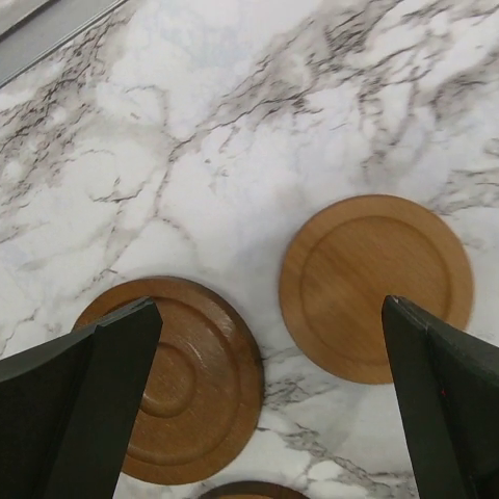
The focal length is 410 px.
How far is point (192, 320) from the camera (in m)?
0.205
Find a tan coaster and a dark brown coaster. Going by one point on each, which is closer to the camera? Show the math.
Tan coaster: pixel (374, 286), depth: about 19.1 cm
Dark brown coaster: pixel (177, 379), depth: about 21.4 cm
Compare the depths: 19.1 < 21.4
Answer: tan coaster
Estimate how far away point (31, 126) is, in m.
0.224
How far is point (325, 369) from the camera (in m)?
0.198
